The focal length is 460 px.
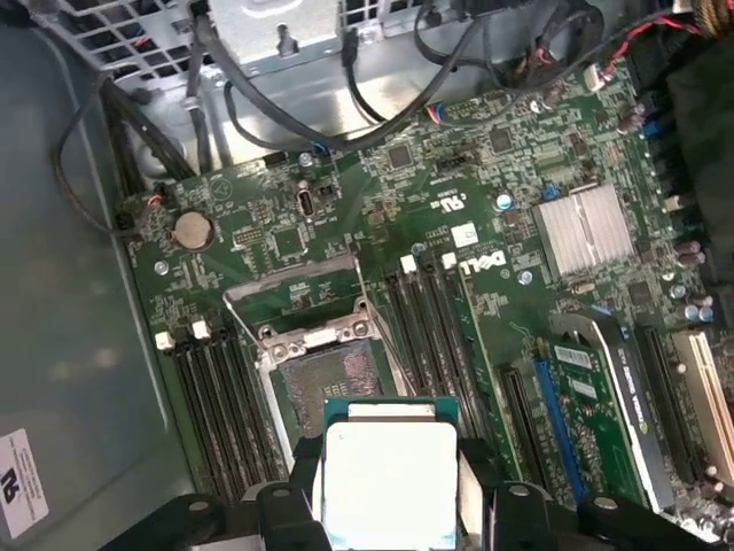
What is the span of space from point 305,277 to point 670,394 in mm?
217

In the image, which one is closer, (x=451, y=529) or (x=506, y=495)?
(x=506, y=495)

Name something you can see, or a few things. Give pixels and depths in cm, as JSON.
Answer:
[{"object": "open socket", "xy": [333, 374], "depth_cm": 25.4}, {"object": "cpu", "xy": [390, 466], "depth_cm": 14.2}]

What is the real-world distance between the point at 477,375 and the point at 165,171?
220mm

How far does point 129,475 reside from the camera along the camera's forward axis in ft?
0.67

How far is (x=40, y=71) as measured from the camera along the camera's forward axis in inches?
8.97

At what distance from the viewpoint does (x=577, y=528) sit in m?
0.10

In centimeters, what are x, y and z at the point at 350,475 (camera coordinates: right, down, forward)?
(-0.5, 6.1, 14.2)

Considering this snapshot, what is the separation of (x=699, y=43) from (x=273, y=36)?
21.5cm

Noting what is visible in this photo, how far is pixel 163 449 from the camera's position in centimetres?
23.9

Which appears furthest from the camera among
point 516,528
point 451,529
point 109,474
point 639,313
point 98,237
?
point 639,313

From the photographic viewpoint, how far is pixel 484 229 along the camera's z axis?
26.1 cm

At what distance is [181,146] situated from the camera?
27.6cm

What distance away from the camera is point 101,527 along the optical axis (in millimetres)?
178

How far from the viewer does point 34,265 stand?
0.18 metres

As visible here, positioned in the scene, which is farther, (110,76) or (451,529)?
(110,76)

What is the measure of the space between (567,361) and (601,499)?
0.415 ft

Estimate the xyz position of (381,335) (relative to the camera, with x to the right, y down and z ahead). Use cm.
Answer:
(0.8, 3.1, 25.7)
